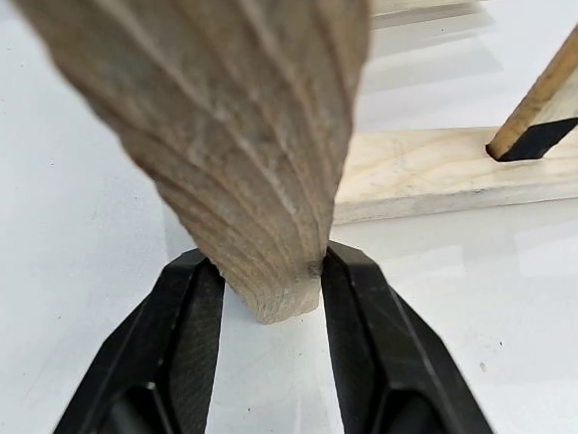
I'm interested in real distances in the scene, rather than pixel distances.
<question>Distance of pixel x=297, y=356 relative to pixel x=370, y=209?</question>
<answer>0.072 m</answer>
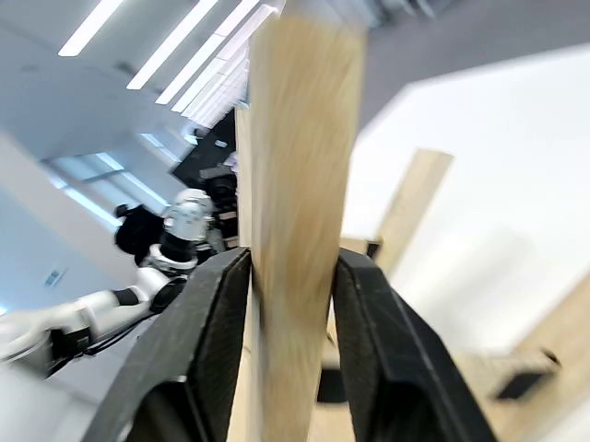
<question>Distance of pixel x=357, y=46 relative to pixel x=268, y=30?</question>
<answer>0.022 m</answer>
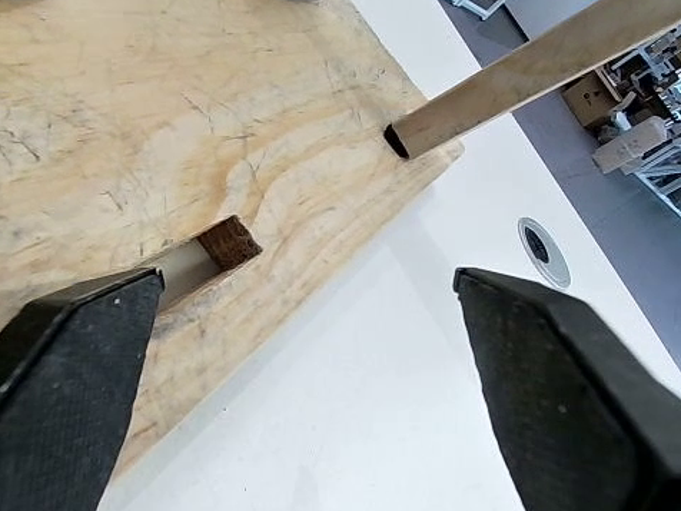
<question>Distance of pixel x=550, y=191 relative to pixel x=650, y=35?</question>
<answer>0.254 m</answer>
